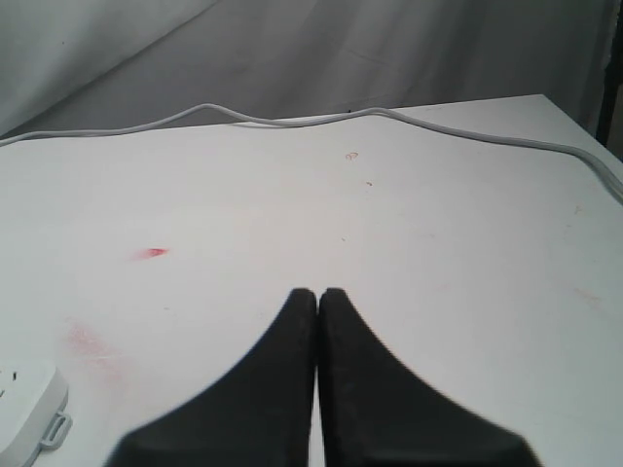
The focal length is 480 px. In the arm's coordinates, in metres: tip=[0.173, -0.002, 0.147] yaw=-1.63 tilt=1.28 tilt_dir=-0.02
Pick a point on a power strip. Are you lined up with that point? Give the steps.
Power strip: pixel (35, 425)
Where the gripper would land if lowered vertically: below the picture
Offset right in the picture ~ -0.177 m
Offset up in the picture ~ 0.074 m
Picture right, in the arm's axes = (cos(yaw), sin(yaw)) = (cos(-1.63), sin(-1.63)) = (-0.059, -0.998)
Picture up, in the arm's axes = (-sin(yaw), cos(yaw)) = (0.998, -0.059)
Move = offset right * picture right + offset up * picture up = -0.177 * (-0.059, -0.998) + 0.074 * (0.998, -0.059) = (0.084, 0.172) m
New position = tip + move = (0.173, -0.002) + (0.084, 0.172) = (0.257, 0.170) m
Length of the move = sqrt(0.084**2 + 0.172**2) = 0.191 m
Lined up (within 0.02 m)? 0.191 >= 0.02, so no
